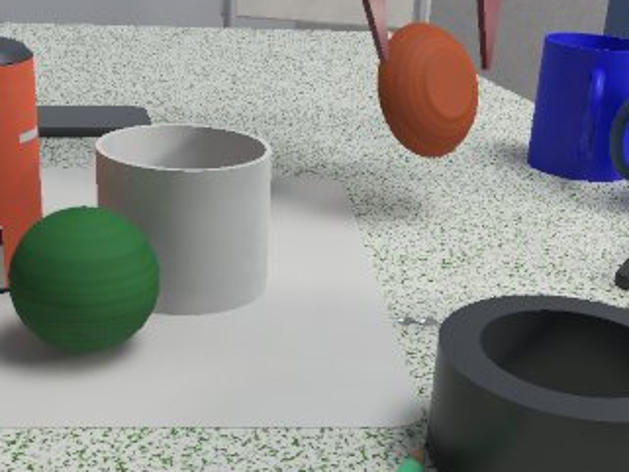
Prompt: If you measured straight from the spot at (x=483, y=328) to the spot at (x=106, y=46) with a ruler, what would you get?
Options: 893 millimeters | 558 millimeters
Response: 893 millimeters

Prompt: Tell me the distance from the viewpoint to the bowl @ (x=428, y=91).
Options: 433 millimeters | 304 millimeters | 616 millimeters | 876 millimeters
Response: 616 millimeters

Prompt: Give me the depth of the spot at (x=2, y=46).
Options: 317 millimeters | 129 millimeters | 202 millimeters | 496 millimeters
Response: 496 millimeters

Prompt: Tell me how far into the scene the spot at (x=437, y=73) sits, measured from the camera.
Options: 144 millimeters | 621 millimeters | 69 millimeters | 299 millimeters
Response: 621 millimeters

